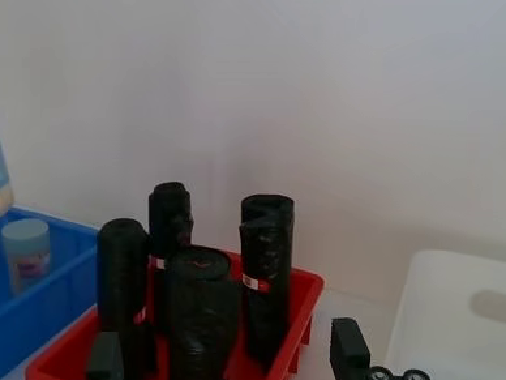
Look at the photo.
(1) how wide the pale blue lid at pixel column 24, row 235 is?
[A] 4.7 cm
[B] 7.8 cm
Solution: [A]
